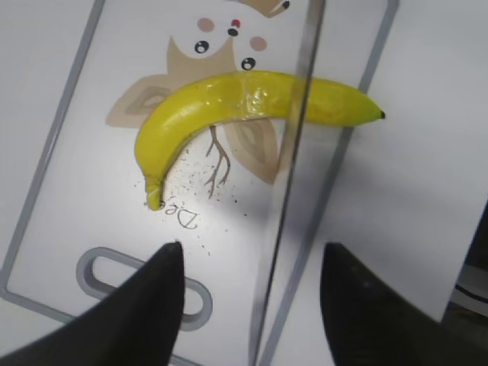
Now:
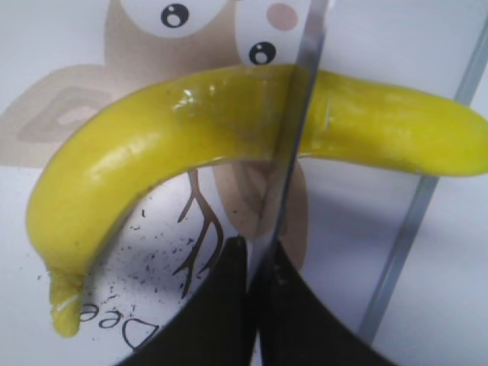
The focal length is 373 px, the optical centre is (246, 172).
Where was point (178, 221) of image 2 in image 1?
[206, 156]
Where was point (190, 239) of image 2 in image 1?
[212, 166]
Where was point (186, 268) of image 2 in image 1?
[211, 182]
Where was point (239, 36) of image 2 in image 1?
[235, 55]
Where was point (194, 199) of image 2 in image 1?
[214, 143]
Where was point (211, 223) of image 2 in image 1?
[223, 157]
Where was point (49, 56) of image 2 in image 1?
[140, 71]
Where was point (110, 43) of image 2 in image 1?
[170, 63]
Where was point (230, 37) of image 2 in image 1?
[230, 56]
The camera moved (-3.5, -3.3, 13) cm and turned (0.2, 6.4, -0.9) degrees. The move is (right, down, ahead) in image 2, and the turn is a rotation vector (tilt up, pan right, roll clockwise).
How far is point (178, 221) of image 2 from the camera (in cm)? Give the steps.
Same point in image 1: (206, 156)
Lens distortion: small
With the camera's turn undone = (206, 156) rotated by (-0.2, -6.4, 0.9) degrees = (163, 156)
Shift in y = 156 - 221 = -65 px
Pixels from centre = 156 - 172 = -16 px
Depth = (focal length * move down - pixels from centre * move ahead) / shift = (373 * (-3.3) - (-16) * 13) / (-65) = (-1230.9 - (-208)) / (-65) = -1022.9 / (-65) = 15.7 cm
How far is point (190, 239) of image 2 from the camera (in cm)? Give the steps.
Same point in image 1: (212, 166)
Lens distortion: small
With the camera's turn undone = (212, 166) rotated by (-0.2, -6.4, 0.9) degrees = (169, 166)
Shift in y = 166 - 239 = -73 px
Pixels from centre = 166 - 172 = -6 px
Depth = (focal length * move down - pixels from centre * move ahead) / shift = (373 * (-3.3) - (-6) * 13) / (-73) = (-1230.9 - (-78)) / (-73) = -1152.9 / (-73) = 15.8 cm
